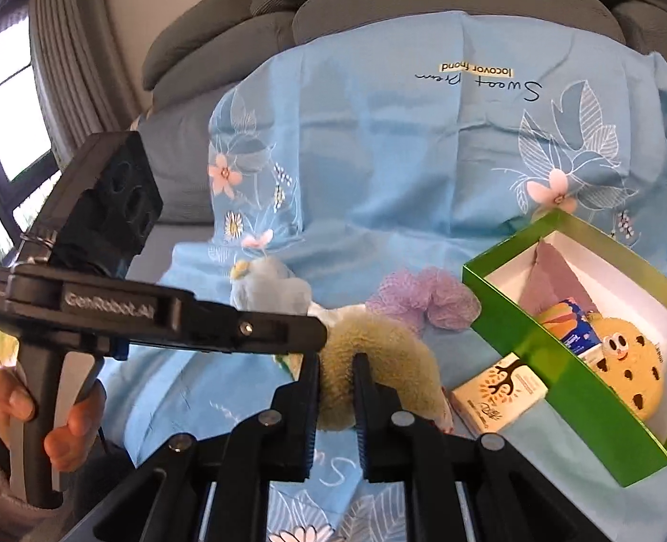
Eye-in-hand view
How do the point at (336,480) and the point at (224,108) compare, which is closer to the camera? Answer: The point at (336,480).
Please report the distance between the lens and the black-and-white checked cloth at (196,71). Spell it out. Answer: Not visible.
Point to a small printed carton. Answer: (503,391)
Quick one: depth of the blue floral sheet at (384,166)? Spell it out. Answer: Four hundred nine millimetres.
